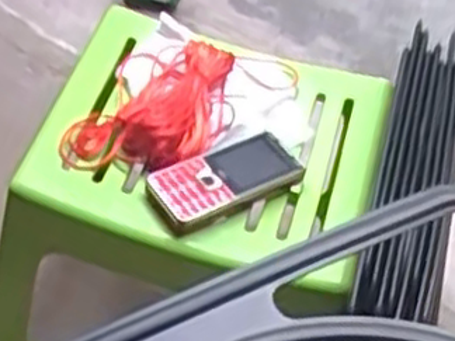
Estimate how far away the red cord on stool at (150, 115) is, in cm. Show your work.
Edge pixels: (72, 168), (232, 54)
Real size across the line of sight ≈ 17.2 cm
Size in the image = √((232 - 72)² + (168 - 54)²) = 196 px
Focal length ≈ 930 px
Depth = focal length · real size / size in the image = 930 · 17.2 / 196 = 81.6 cm
